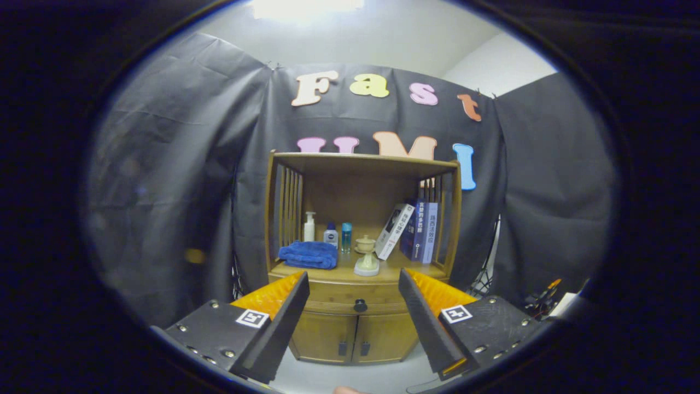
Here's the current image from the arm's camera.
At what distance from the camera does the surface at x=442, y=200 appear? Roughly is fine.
57 cm

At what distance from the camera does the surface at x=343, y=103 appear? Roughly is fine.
88 cm

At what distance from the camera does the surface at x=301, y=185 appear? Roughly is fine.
78 cm

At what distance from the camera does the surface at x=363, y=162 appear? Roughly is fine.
54 cm

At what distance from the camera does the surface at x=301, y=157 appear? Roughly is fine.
49 cm

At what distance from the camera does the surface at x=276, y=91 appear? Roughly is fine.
84 cm

